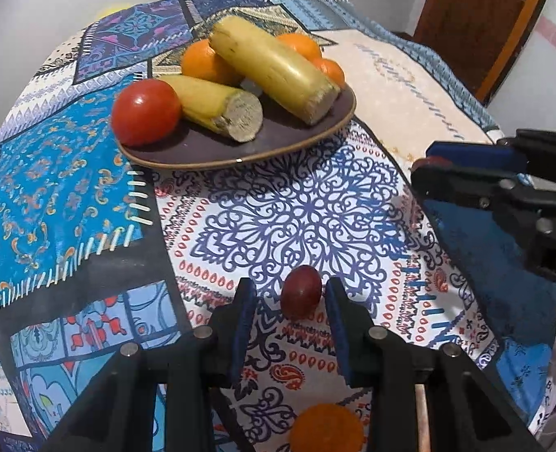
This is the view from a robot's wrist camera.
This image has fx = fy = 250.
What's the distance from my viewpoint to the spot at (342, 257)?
Roughly 139 mm.

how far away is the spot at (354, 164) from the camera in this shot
166 mm or so.

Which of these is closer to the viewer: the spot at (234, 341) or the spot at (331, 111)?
The closer one is the spot at (234, 341).

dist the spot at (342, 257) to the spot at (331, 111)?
Somewhere around 107 mm.

